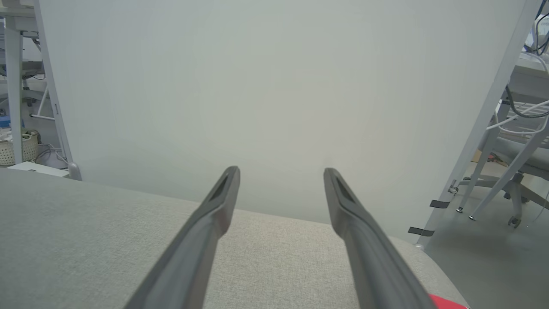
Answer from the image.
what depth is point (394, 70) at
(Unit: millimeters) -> It's 455mm away.
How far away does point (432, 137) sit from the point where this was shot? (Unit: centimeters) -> Maybe 48.5cm.
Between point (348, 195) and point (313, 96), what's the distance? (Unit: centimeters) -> It comes to 45.4cm.
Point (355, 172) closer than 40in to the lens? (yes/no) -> Yes
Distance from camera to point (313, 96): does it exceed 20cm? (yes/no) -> Yes
